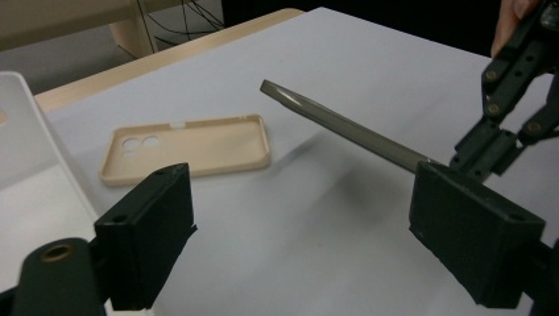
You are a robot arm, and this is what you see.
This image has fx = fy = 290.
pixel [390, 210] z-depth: 262 millimeters
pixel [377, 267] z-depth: 223 millimeters
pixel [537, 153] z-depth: 317 millimeters
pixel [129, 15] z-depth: 1507 millimeters
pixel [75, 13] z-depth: 1353 millimeters
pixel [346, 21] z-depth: 582 millimeters
